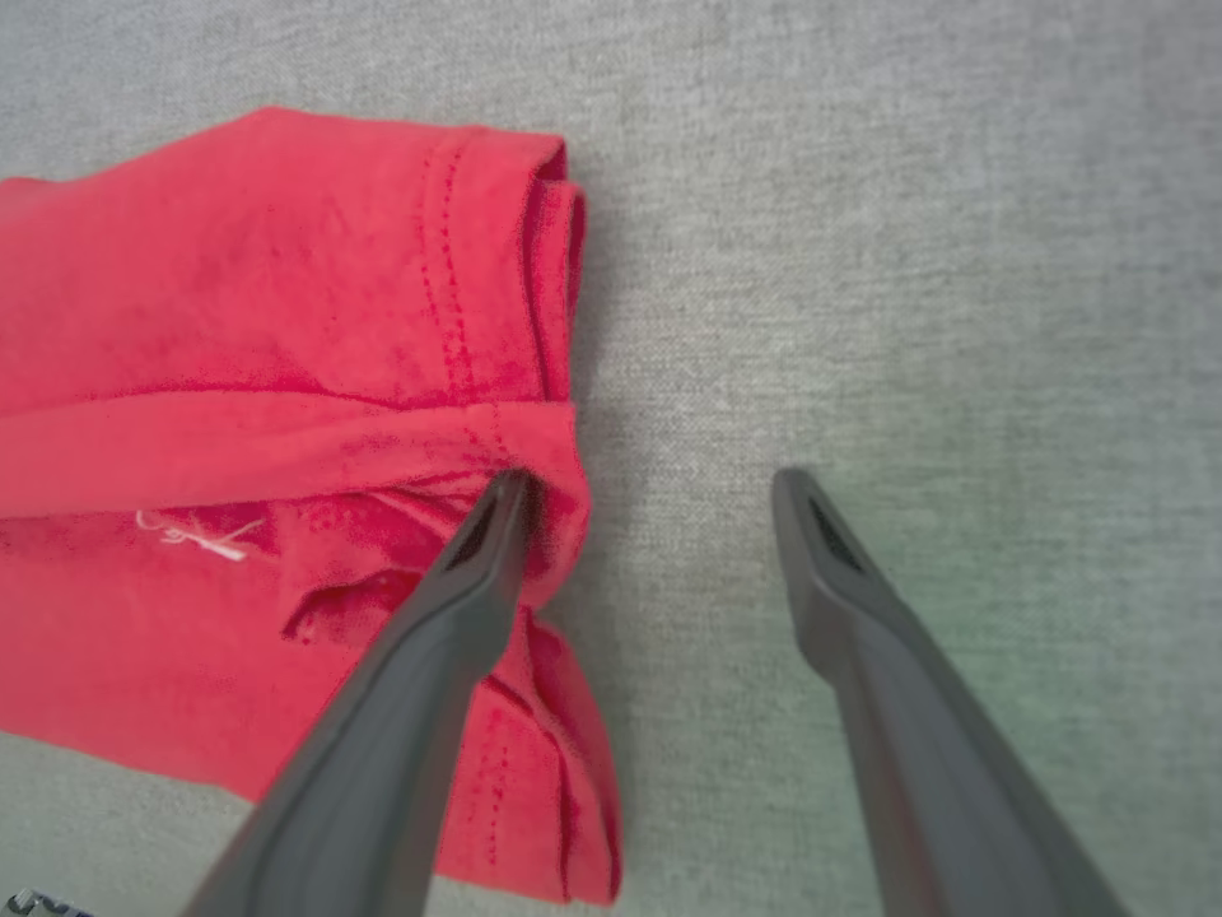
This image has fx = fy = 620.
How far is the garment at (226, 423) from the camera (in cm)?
12.8
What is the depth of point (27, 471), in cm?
12.9
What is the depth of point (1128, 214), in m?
0.092
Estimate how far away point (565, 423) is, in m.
0.096
